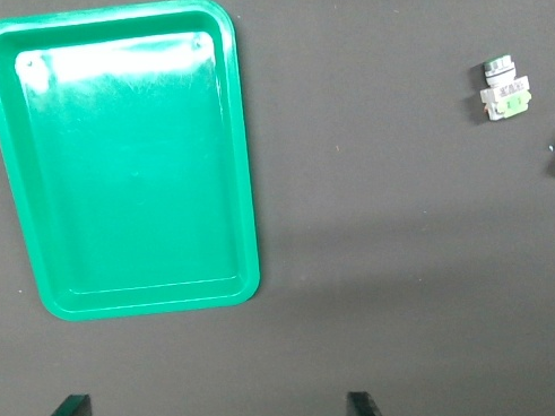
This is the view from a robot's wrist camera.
How broad is the green tray? I need it in centimeters.
Answer:
26.5
Camera distance of the green tray? I need it in centimeters.
Answer:
49.1
